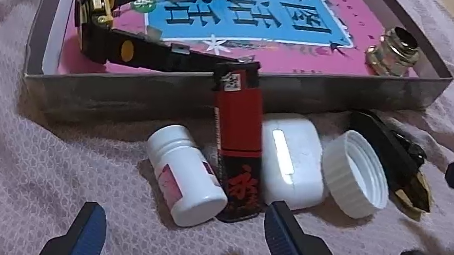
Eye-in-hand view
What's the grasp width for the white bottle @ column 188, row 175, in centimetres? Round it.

3 centimetres.

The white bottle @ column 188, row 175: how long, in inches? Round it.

2 inches.

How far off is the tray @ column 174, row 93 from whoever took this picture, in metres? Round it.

0.16 metres.

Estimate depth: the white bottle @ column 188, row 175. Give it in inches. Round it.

6 inches.

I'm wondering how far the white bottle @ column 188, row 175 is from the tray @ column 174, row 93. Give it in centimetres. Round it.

4 centimetres.

